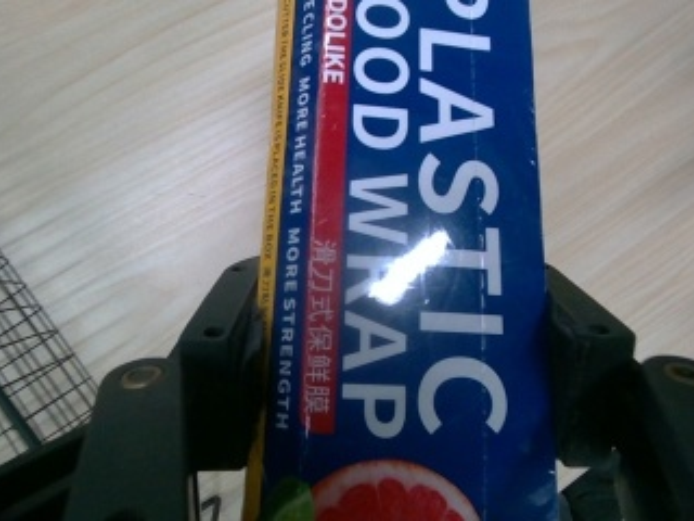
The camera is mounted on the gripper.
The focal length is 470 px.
whats closer to the camera the surface at (237,496) or the long blue plastic-wrap box at (423,218)
Reply in plain English.
The long blue plastic-wrap box at (423,218), I think.

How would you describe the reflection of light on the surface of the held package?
A bright, concentrated glare.

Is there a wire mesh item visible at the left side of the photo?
Yes, a dark wire mesh item is visible at the left side.

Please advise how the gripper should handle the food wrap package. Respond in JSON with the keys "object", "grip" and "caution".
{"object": "food wrap package", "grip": "Hold it by its two long sides with moderate, even force.", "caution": "Avoid squeezing hard enough to crush the package."}

what is distance between the long blue plastic-wrap box at (423,218) and the surface at (317,339)
Reply in plain English.
Approximately 2.9 cm.

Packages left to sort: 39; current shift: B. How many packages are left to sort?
There are 39 packages left to sort.

